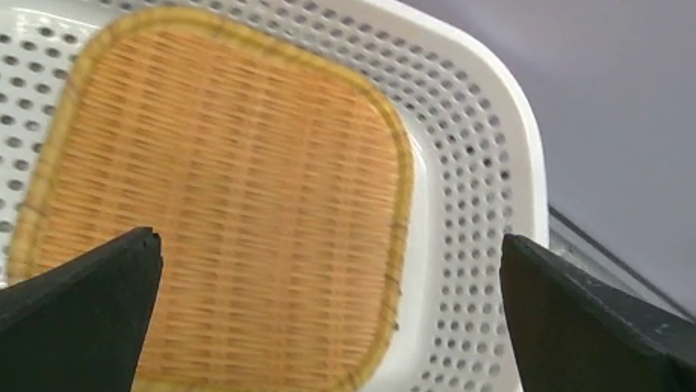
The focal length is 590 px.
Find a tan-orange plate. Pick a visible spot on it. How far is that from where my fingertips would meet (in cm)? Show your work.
Where the fingertips would meet: at (329, 245), depth ≈ 14.9 cm
Tan-orange plate: at (206, 132), depth ≈ 31.1 cm
Ahead = object depth - fingertip depth = 31.1 - 14.9 = 16.2 cm
Right of the fingertips ≈ -7.1 cm
Down from the fingertips ≈ -4.0 cm
Distance = √(ahead² + right² + down²) = √(16.2² + (-7.1)² + (-4.0)²) = 18.1 cm
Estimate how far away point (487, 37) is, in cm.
35.0
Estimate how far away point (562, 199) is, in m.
0.453
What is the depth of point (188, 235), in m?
0.295
